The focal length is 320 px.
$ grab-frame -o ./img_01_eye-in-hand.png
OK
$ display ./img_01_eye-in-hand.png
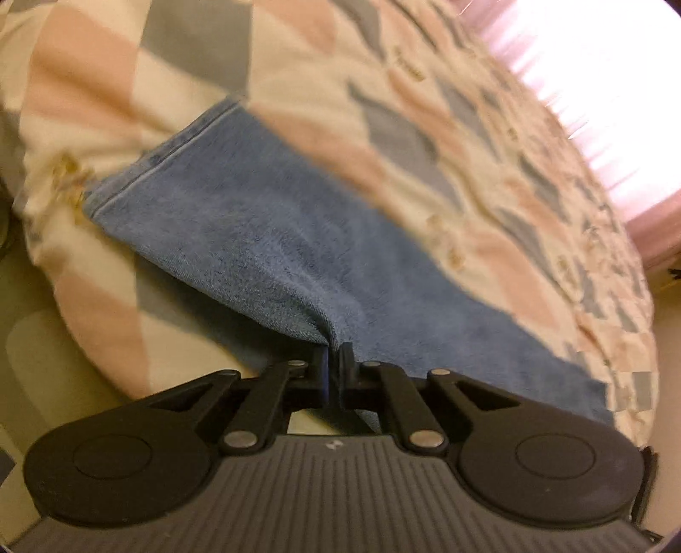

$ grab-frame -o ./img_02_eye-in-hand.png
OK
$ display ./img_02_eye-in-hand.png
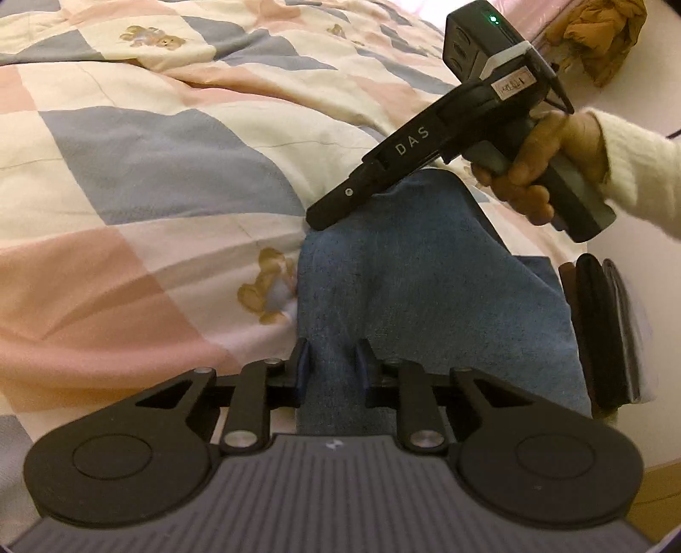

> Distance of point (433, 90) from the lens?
approximately 458 mm
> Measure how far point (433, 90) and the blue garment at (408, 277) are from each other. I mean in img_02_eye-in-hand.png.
approximately 434 mm
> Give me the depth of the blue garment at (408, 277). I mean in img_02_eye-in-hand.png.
approximately 186 mm
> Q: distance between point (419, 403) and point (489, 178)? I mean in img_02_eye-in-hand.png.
approximately 170 mm
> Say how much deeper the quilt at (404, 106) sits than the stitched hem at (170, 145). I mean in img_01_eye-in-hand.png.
approximately 167 mm
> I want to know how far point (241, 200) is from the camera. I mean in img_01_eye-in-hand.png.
approximately 216 mm
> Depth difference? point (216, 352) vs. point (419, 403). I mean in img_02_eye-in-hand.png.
approximately 68 mm
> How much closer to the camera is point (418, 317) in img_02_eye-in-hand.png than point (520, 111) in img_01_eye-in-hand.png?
555 mm
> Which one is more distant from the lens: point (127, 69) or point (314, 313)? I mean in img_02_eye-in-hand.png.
point (127, 69)
